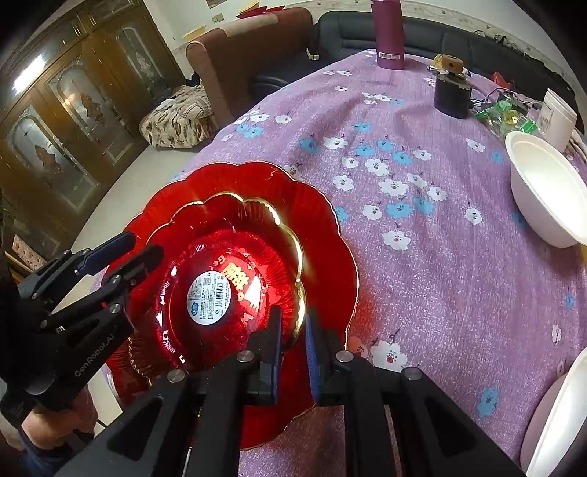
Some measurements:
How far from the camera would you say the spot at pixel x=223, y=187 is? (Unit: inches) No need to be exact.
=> The depth is 6 in.
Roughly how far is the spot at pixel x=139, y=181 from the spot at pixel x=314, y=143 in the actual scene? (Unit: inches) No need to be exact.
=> My estimate is 92 in.
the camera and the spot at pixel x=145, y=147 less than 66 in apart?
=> nope
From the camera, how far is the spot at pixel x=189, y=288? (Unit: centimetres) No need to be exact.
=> 17 cm or so.
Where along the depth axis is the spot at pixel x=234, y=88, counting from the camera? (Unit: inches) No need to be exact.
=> Roughly 39 in from the viewpoint.
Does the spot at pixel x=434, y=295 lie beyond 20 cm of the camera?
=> nope
